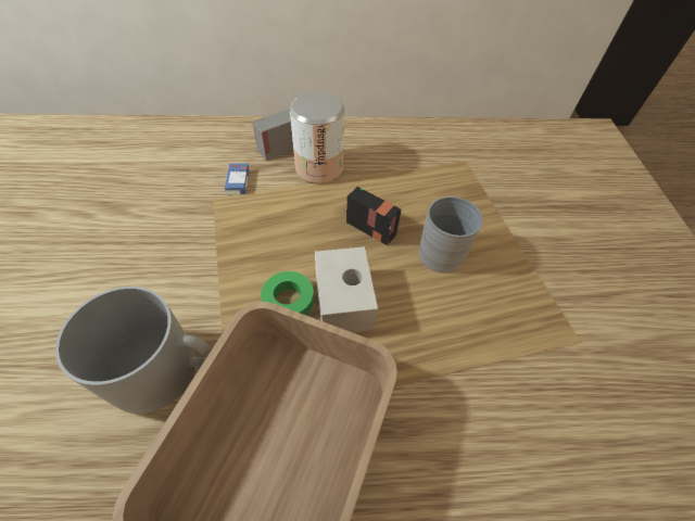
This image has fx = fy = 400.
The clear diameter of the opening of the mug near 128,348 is 91 mm.
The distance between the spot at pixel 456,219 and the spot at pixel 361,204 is 124 mm.
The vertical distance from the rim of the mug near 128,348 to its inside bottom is 83 mm.
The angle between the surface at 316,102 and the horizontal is 0°.
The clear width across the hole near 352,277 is 23 mm.
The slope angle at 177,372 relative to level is 89°.
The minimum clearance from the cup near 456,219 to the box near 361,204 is 34 mm.
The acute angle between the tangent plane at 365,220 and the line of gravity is 0°.
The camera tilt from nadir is 36°.
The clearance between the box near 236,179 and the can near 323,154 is 71 mm.
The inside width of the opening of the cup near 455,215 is 60 mm.
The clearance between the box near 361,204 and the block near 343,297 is 53 mm.
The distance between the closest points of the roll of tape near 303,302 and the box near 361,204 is 114 mm.
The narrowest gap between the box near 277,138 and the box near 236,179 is 34 mm.
